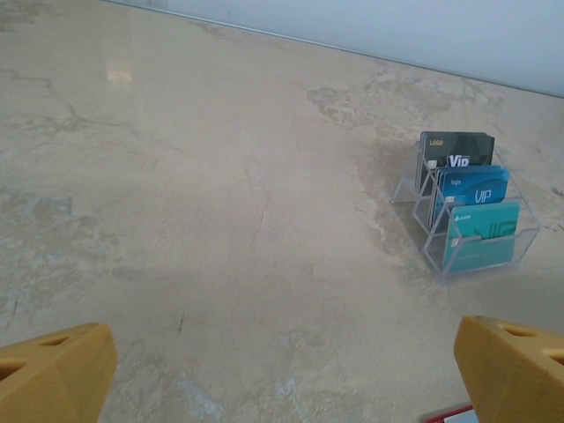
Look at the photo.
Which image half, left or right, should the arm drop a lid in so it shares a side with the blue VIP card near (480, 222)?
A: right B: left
A
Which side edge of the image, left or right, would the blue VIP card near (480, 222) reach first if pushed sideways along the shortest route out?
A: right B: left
A
